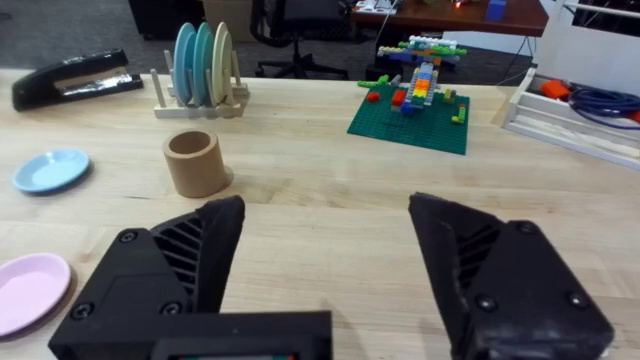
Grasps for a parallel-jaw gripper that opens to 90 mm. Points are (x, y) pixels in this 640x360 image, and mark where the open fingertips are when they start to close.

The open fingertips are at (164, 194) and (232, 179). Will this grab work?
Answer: No

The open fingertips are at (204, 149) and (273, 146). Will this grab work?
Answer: No

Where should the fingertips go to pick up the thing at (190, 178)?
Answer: [[159, 173], [231, 155]]

